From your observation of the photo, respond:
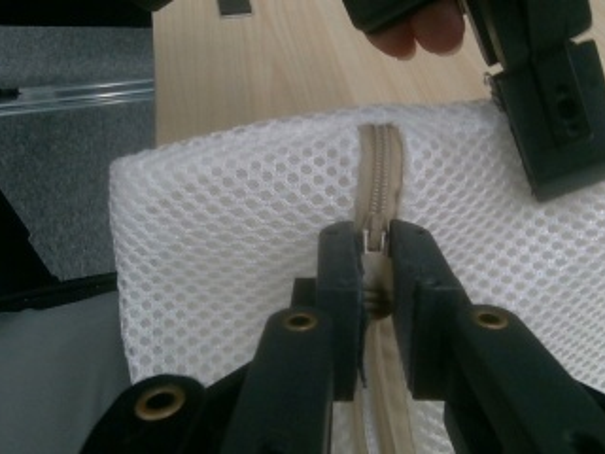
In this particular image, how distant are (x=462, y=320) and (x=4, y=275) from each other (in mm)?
379

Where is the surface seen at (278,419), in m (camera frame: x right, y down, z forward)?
(-0.003, 0.023, 0.050)

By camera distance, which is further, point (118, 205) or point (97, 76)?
point (97, 76)

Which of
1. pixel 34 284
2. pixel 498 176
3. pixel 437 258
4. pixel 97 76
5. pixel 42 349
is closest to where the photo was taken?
pixel 437 258

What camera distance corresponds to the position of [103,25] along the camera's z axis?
3.408ft

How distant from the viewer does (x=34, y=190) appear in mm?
876

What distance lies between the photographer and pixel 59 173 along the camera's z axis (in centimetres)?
89.8

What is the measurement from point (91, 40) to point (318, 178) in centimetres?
123.2

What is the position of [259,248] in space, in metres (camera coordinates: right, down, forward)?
(-0.011, 0.006, 0.109)

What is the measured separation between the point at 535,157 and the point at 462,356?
0.073 meters

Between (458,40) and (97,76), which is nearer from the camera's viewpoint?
(458,40)

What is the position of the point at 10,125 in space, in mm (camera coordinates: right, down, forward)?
(-645, -225, 958)

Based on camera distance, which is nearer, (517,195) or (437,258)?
(437,258)

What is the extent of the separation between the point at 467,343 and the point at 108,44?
4.117 feet

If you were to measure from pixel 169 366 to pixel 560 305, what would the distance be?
11.3 centimetres

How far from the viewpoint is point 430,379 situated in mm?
74

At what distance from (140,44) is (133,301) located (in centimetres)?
115.9

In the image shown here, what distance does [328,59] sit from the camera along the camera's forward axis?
0.240 metres

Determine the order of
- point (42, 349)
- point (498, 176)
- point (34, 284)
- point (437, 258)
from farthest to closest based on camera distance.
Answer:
1. point (34, 284)
2. point (42, 349)
3. point (498, 176)
4. point (437, 258)

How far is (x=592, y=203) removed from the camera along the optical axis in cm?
10.7

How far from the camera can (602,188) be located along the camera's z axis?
0.106 metres

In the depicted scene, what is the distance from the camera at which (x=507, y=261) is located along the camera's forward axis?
0.111 meters

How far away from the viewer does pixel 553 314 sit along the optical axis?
0.116 meters
